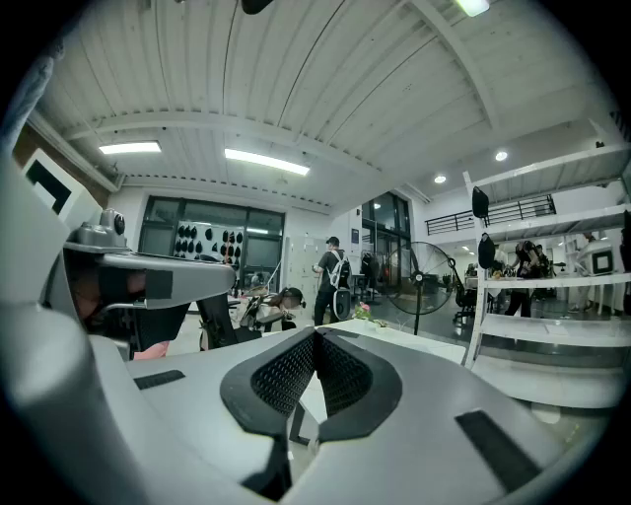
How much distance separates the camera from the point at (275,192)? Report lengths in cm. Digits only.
336.9

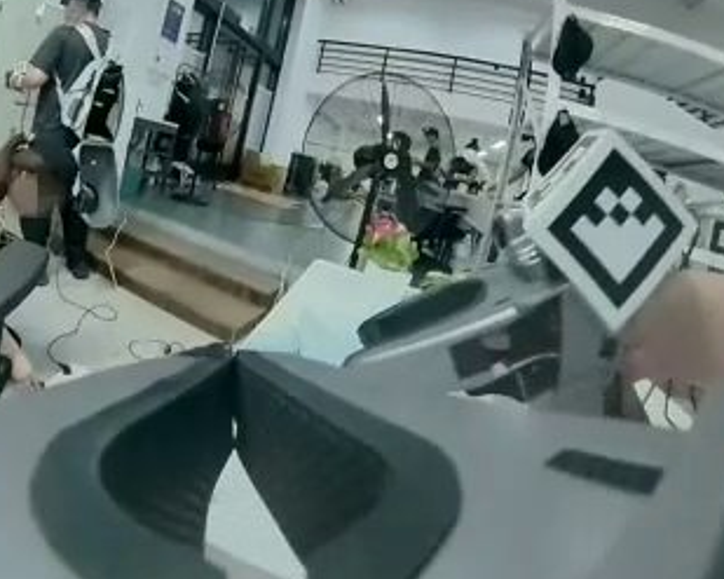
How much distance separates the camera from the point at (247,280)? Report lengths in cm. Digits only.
207.8

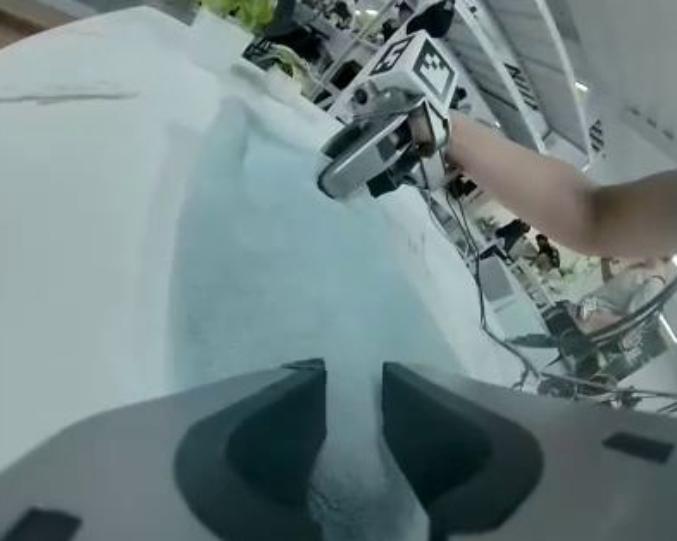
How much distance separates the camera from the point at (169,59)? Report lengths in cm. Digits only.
20.8

